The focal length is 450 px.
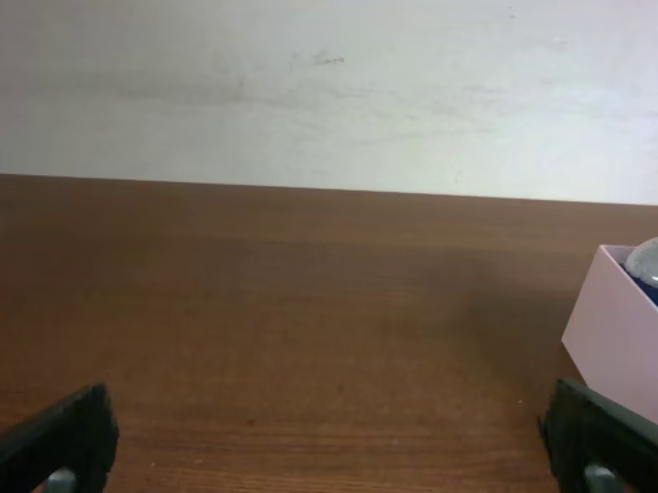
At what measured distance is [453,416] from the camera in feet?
0.98

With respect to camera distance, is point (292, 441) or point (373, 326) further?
point (373, 326)

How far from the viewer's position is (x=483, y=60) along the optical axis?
533 mm

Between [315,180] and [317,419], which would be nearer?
[317,419]

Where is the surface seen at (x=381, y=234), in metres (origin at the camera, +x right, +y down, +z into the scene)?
(0.061, -0.014, 0.519)

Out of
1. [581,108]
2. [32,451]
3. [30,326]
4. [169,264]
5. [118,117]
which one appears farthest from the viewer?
[118,117]

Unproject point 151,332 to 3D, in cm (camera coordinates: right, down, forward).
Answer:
(-14.6, 7.0, 36.6)

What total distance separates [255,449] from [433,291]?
0.741ft

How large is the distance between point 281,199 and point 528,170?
337mm

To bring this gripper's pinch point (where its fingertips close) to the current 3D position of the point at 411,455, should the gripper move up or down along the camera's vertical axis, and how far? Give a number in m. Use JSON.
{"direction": "down", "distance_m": 0.096}

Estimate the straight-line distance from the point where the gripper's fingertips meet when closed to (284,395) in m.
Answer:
0.23

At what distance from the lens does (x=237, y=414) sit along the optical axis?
298 millimetres

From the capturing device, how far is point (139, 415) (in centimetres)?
29.5

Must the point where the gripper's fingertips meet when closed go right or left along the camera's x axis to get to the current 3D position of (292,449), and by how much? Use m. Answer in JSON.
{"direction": "left", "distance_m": 0.023}

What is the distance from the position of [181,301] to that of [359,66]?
1.152 feet

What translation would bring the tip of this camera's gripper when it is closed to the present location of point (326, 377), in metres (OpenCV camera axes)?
(-0.002, 0.063, 0.233)

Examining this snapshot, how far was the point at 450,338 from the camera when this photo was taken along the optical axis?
36.7 cm

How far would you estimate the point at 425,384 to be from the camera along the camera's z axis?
324mm

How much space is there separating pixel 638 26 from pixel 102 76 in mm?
652

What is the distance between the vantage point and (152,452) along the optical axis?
27.1 cm

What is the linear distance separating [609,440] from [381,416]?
0.787 ft

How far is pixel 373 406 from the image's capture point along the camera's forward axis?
0.30 m

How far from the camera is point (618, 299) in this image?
0.29m

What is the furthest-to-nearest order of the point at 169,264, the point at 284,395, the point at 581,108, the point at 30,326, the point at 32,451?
1. the point at 581,108
2. the point at 169,264
3. the point at 30,326
4. the point at 284,395
5. the point at 32,451

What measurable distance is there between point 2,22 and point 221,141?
0.29 meters

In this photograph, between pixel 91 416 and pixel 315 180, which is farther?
pixel 315 180

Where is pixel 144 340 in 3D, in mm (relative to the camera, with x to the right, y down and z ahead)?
(-148, 75, 358)
